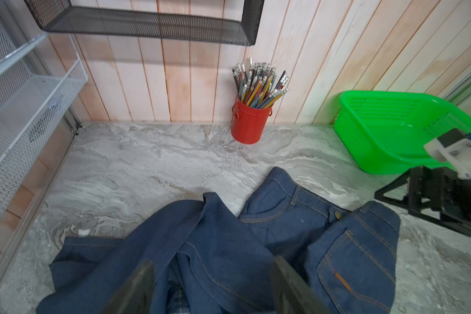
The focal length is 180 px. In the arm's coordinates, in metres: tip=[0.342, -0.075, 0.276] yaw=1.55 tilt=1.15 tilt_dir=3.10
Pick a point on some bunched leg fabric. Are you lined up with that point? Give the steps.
Bunched leg fabric: pixel (238, 249)
Where the gripper would land if lowered straight down: (200, 304)
Gap right in the image ≈ 0.064 m
Gap up in the image ≈ 0.072 m
Image right, in the arm's axes = (cos(yaw), sin(yaw)) = (cos(1.55), sin(1.55)) = (0.021, 1.000)
Image up, in the arm's axes = (-sin(yaw), cos(yaw)) = (-1.000, 0.021)
Move = gap right × image right + gap up × image up = 0.064 × (0.021, 1.000) + 0.072 × (-1.000, 0.021) = (-0.071, 0.066) m
Goal = tip + move = (0.342, -0.075) + (-0.071, 0.066) = (0.271, -0.009) m
Distance to move = √((-0.071)² + 0.066²) = 0.097 m
Lined up (within 0.02 m)? 0.097 ≥ 0.02, so no
